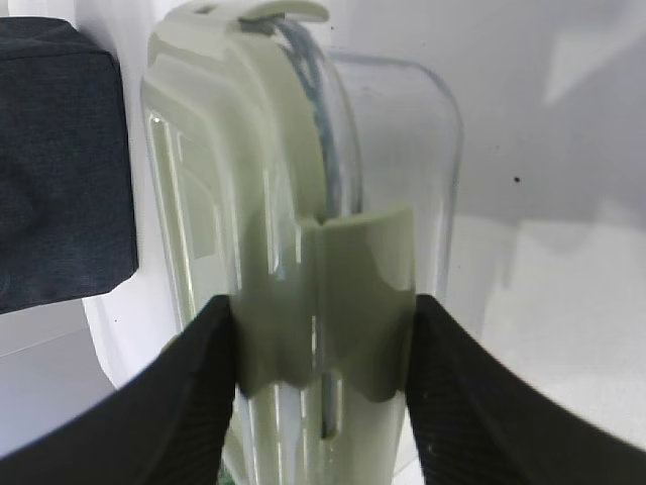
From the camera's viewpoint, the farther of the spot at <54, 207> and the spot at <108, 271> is the spot at <108, 271>.
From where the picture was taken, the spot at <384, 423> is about 4 inches away.
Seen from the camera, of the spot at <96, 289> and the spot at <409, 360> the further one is the spot at <96, 289>.
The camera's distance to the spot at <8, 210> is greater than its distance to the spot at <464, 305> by 9 inches.
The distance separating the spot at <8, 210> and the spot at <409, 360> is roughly 15 inches.
